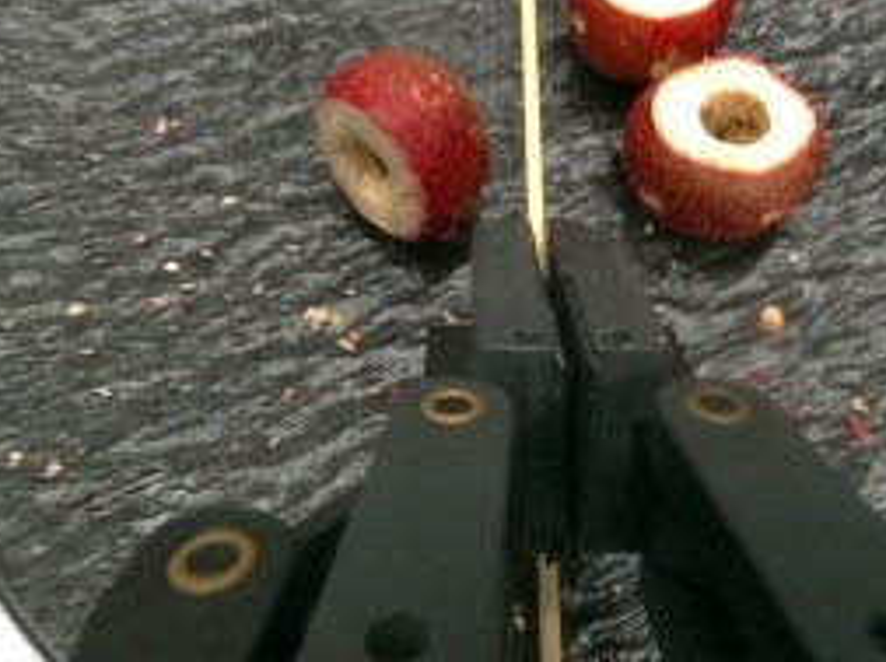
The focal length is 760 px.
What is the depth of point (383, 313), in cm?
12.5
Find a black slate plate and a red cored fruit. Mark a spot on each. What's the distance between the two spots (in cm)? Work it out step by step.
Black slate plate: pixel (134, 390), depth ≈ 11.4 cm
Red cored fruit: pixel (404, 134), depth ≈ 11.0 cm
Gap across the image ≈ 5.6 cm
Depth gap = 11.4 − 11.0 = 0.4 cm
Distance = √(gap across the image² + depth gap²) = √(5.6² + 0.4²) = 5.6 cm
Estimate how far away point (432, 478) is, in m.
0.062
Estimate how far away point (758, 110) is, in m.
0.121
